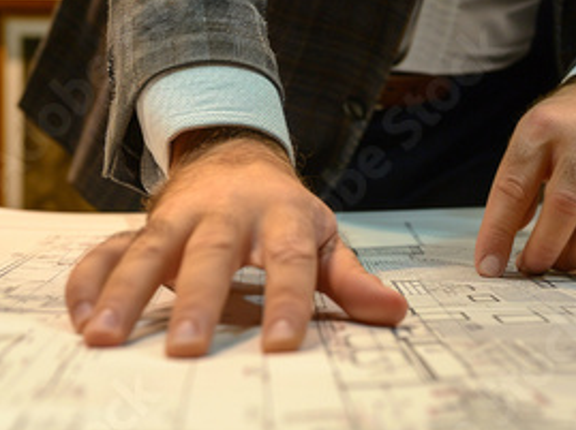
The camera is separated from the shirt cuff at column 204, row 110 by 0.699 metres.
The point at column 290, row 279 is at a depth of 0.613 metres.
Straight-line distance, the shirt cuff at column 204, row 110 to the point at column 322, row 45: 0.272 metres.
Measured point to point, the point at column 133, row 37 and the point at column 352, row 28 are 0.251 metres apart.
